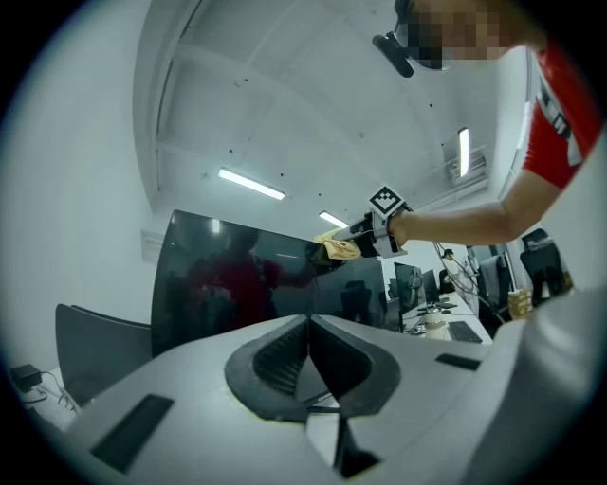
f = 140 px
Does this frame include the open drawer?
No

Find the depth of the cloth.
Approx. 1.1 ft

